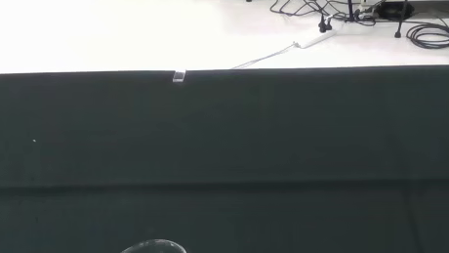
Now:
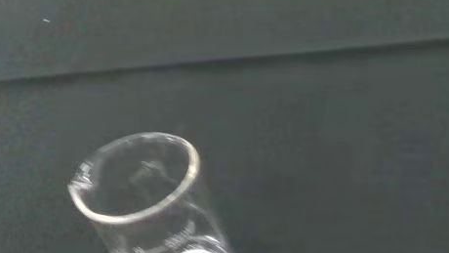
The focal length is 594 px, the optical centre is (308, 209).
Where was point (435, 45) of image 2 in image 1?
[319, 184]
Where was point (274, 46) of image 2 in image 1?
[213, 176]
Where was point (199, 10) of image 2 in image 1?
[157, 145]
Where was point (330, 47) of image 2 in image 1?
[251, 179]
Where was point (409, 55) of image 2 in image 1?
[302, 189]
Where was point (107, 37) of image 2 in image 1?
[88, 160]
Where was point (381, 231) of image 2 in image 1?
out of view
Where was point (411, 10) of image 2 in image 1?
[304, 158]
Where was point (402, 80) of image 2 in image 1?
[298, 206]
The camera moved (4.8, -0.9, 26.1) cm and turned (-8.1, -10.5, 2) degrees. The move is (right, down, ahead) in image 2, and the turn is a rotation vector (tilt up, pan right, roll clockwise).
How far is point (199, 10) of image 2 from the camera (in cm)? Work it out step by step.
Same point in image 1: (157, 145)
Lens distortion: small
Without the rotation = (157, 145) rotated by (8.1, 10.5, -2) degrees = (263, 65)
Shift in x = 263 - 199 = 64 px
Pixels from centre = 263 - 308 = -45 px
Depth = (focal length × move right - pixels from centre × move ahead) / shift = (594 × 4.8 - (-45) × 26.1) / 64 = (2851.2 - (-1174.5)) / 64 = 4025.7 / 64 = 62.9 cm
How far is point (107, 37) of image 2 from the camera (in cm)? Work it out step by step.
Same point in image 1: (88, 160)
Lens distortion: small
Without the rotation = (88, 160) rotated by (8.1, 10.5, -2) degrees = (199, 84)
Shift in x = 199 - 107 = 92 px
Pixels from centre = 199 - 308 = -109 px
Depth = (focal length × move right - pixels from centre × move ahead) / shift = (594 × 4.8 - (-109) × 26.1) / 92 = (2851.2 - (-2844.9)) / 92 = 5696.1 / 92 = 61.9 cm
